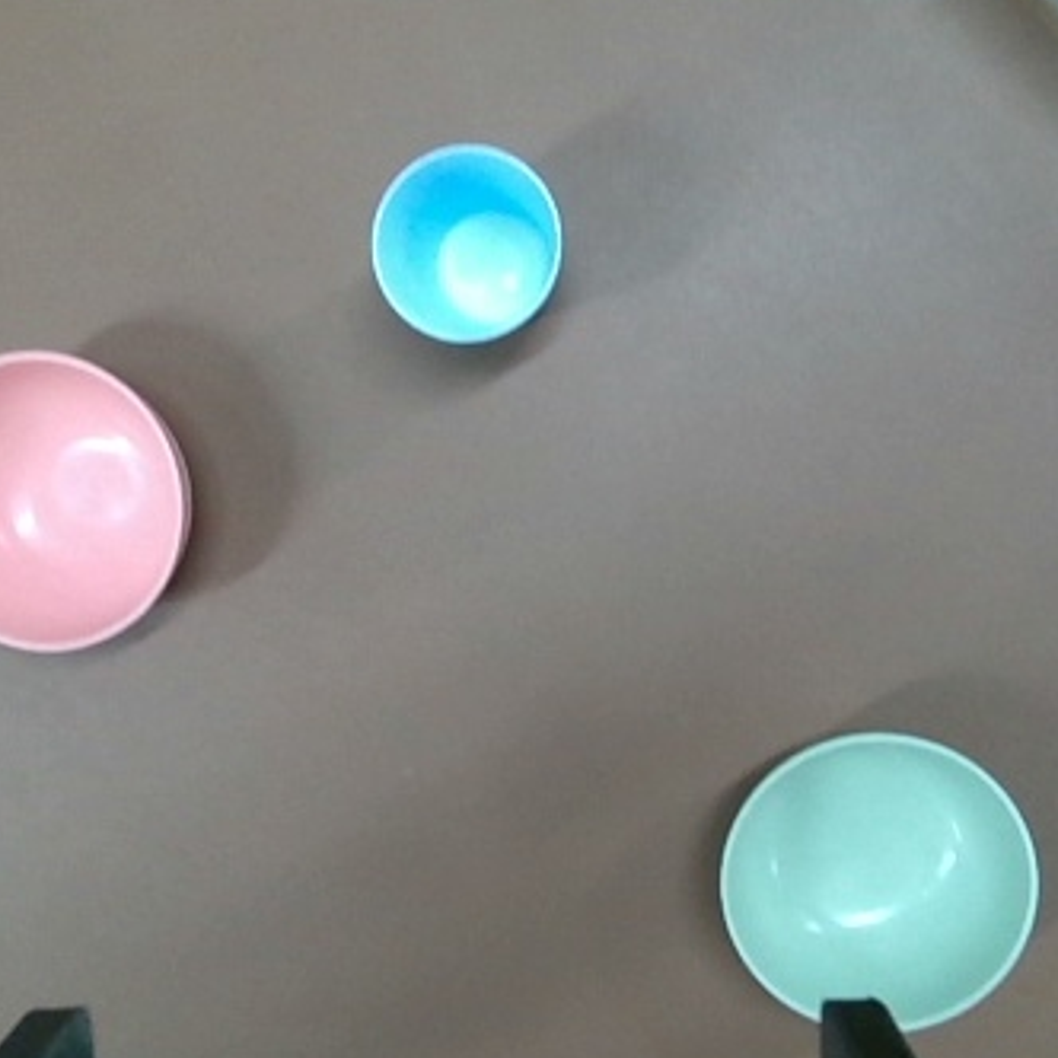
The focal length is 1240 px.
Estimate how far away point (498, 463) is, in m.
0.58
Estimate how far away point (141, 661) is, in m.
0.61
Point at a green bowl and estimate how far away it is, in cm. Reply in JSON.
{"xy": [877, 868], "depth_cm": 57.8}
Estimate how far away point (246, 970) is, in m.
0.63
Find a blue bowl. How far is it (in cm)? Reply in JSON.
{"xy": [466, 231], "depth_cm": 56.5}
